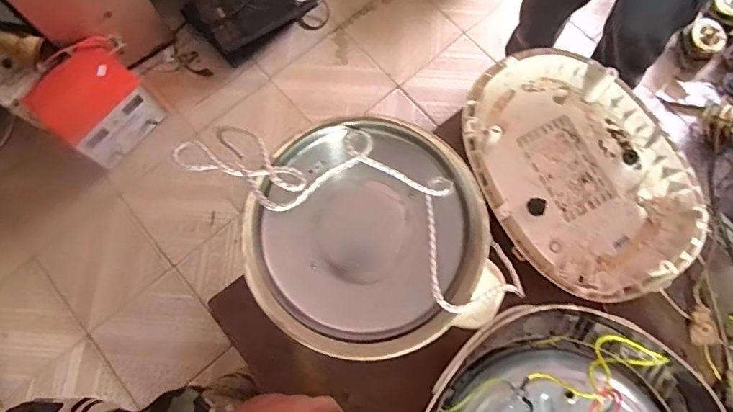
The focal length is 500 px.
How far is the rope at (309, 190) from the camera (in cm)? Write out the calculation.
Edge pixels: (218, 127), (524, 295)
Actual size ≈ 35.0 cm
Size in pixels = √((524 − 218)² + (295 − 127)²) = 349 px
Depth = focal length × actual size ÷ size in pixels = 500 × 35.0 ÷ 349 = 50.1 cm
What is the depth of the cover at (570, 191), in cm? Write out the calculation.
Edge pixels: (515, 53), (653, 292)
Actual size ≈ 37.0 cm
Size in pixels = √((653 − 515)² + (292 − 53)²) = 276 px
Depth = focal length × actual size ÷ size in pixels = 500 × 37.0 ÷ 276 = 67.0 cm
